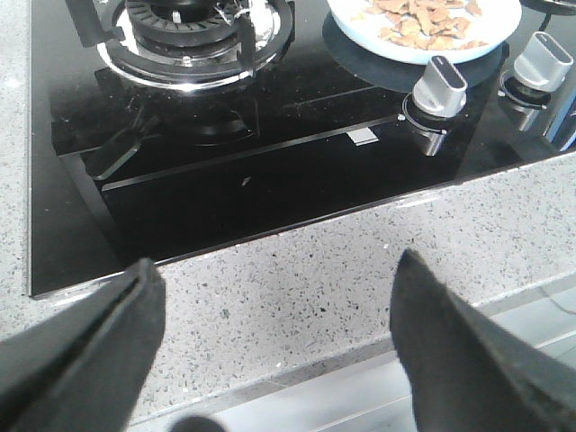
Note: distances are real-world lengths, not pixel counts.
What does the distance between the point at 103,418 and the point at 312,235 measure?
226mm

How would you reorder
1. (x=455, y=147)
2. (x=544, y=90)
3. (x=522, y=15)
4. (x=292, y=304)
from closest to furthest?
(x=292, y=304), (x=455, y=147), (x=544, y=90), (x=522, y=15)

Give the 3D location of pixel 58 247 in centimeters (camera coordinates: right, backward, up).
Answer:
(-14.9, -28.8, -3.3)

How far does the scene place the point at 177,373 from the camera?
0.807 feet

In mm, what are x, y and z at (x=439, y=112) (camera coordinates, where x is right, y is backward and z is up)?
(118, -347, 65)

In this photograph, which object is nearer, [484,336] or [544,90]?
[484,336]

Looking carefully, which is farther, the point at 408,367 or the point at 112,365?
the point at 408,367

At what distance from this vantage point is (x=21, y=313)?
0.266m

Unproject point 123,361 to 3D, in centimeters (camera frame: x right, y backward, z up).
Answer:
(-3.3, -8.8, -3.3)

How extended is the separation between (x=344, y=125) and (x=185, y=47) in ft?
0.507

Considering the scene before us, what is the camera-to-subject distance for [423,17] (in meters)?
0.428

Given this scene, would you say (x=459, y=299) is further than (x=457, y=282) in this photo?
No

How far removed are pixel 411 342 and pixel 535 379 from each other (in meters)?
0.038

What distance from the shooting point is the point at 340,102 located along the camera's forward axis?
37.6 cm

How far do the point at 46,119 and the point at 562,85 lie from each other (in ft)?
1.435

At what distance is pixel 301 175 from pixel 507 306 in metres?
0.159

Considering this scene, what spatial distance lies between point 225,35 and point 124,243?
202 mm

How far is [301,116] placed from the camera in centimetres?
36.4

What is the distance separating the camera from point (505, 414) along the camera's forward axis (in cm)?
7.0

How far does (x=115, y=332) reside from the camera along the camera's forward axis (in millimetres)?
83

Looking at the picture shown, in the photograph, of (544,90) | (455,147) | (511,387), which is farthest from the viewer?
(544,90)

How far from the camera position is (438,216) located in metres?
0.312

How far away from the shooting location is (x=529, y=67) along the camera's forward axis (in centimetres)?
37.8
